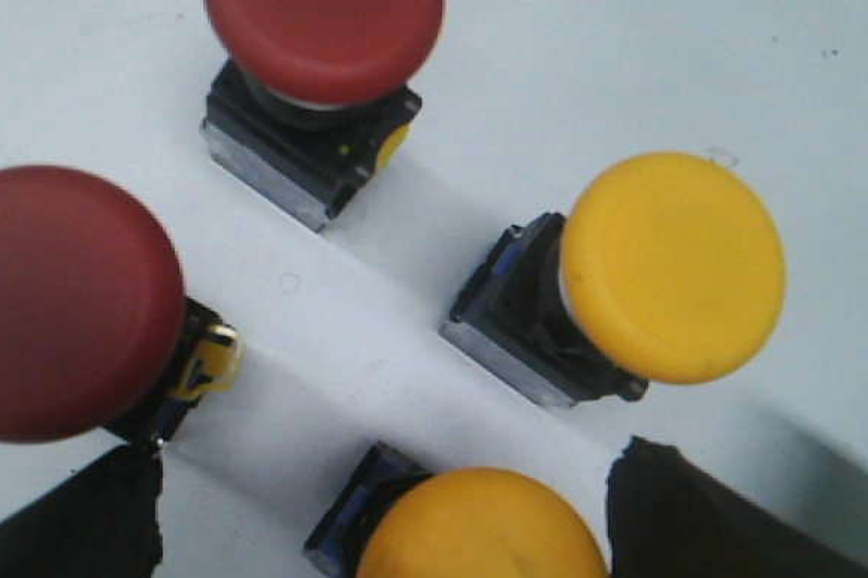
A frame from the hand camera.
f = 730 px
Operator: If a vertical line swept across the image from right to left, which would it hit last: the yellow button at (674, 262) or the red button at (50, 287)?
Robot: the red button
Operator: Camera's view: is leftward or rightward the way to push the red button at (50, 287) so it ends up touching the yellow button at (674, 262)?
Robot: rightward
